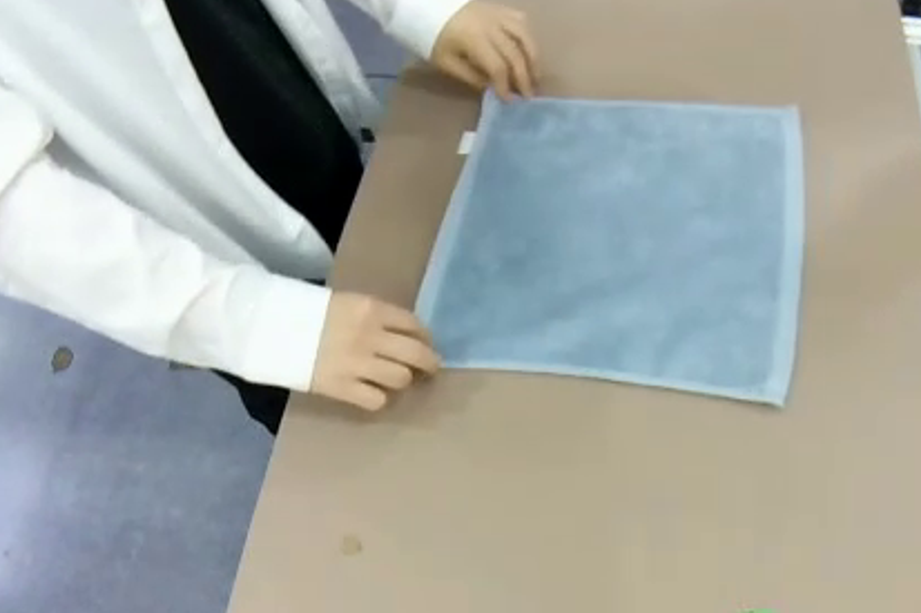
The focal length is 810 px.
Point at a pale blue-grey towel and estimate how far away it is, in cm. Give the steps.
Pixel: (621, 241)
Endpoints: (446, 216), (800, 258)
Apparent size = √((800 - 446)² + (258 - 216)²) = 356 px
Physical size ≈ 34.8 cm
Depth = focal length × physical size / apparent size = 810 × 34.8 / 356 = 79.2 cm
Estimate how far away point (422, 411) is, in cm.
71.3
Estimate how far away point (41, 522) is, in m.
1.830
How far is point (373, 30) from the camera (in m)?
2.314
